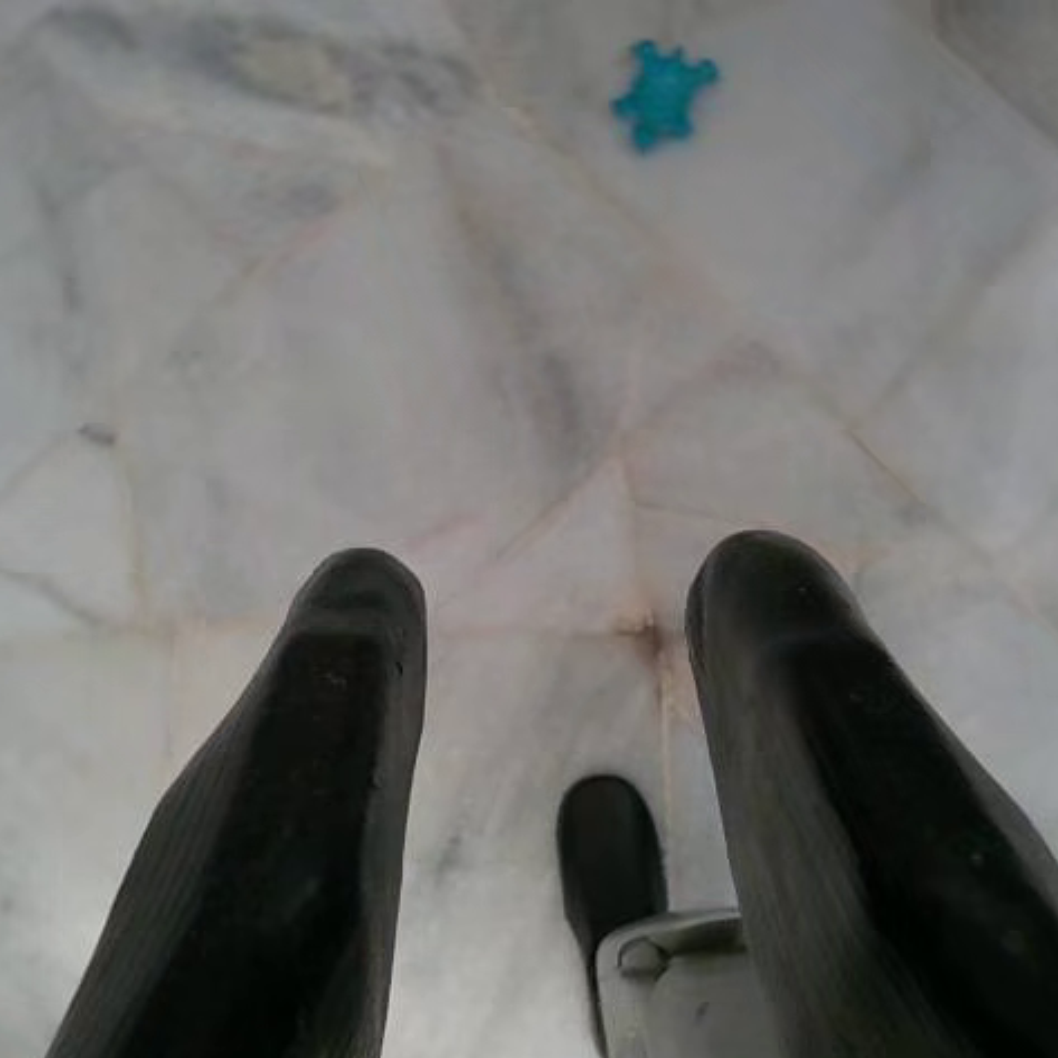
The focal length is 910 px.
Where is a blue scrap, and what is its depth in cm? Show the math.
Location: (665, 90)
Endpoints: (637, 150), (681, 47)
Span in pixels = sqrt((681 - 637)^2 + (150 - 47)^2) = 112 px
Actual span: about 9.5 cm
Depth = focal length * actual span / span in pixels = 910 * 9.5 / 112 = 77.2 cm
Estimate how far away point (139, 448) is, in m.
0.71
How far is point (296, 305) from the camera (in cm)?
72.9
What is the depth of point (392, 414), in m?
0.71
